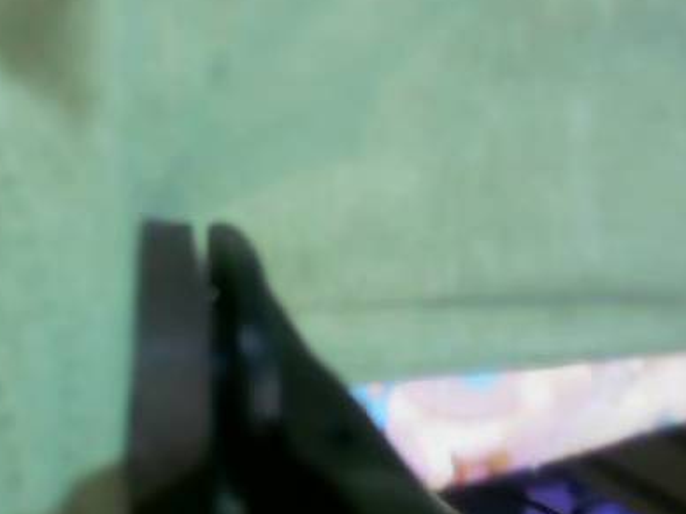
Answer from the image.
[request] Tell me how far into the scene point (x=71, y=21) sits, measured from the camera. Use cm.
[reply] 9.9 cm
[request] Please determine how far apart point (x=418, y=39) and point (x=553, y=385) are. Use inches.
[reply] 2.6 in
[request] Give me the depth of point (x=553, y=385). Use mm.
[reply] 166 mm
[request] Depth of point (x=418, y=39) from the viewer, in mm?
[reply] 127 mm
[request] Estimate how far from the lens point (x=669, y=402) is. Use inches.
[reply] 7.4 in
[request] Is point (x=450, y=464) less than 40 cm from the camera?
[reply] Yes
